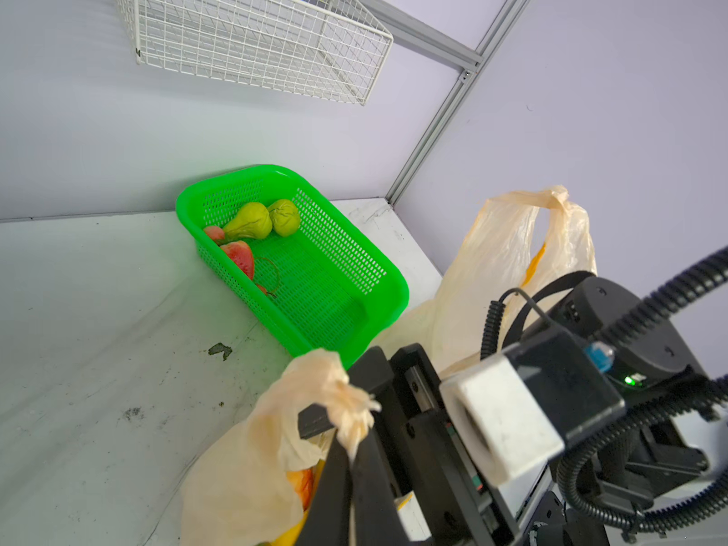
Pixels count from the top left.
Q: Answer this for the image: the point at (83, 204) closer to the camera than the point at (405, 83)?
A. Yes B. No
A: A
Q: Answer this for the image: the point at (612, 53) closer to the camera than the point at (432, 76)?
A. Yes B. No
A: A
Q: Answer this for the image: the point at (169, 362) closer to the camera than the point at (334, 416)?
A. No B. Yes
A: A
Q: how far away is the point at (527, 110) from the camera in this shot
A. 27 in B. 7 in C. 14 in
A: A
